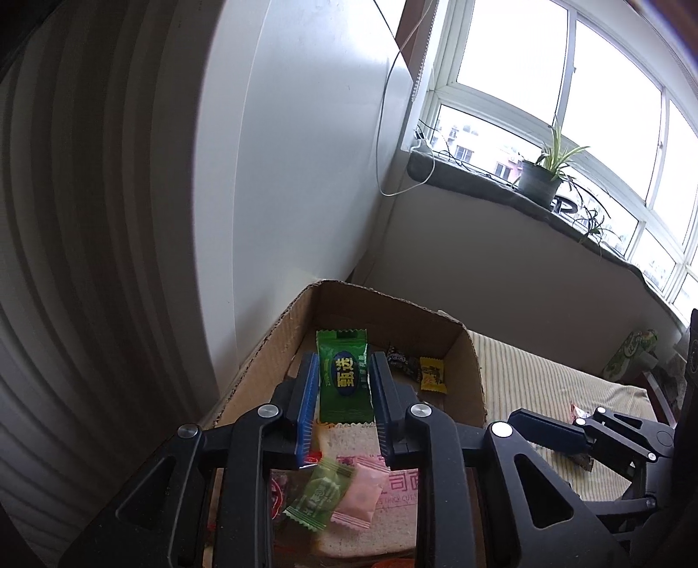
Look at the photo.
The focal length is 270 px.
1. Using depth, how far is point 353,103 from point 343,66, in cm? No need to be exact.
Close to 7 cm.
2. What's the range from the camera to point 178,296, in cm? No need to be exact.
The camera is 15 cm from point 178,296.
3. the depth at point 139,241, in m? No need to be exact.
That's 0.14 m.
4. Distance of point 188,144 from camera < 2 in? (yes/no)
no
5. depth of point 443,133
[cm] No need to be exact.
It's roughly 118 cm from the lens.
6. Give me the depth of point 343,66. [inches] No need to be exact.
It's roughly 8 in from the lens.
